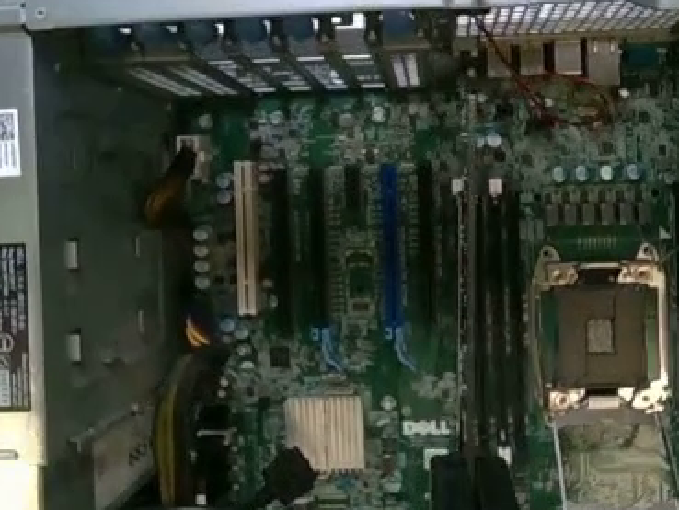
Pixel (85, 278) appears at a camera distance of 32.3 cm.
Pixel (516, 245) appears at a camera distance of 40.4 cm.
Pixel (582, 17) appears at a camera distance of 32.2 cm.
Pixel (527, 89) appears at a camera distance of 39.7 cm.
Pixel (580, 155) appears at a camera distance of 39.9 cm.
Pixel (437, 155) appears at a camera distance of 41.0 cm.
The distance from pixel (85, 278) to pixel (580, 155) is 26.5 cm.
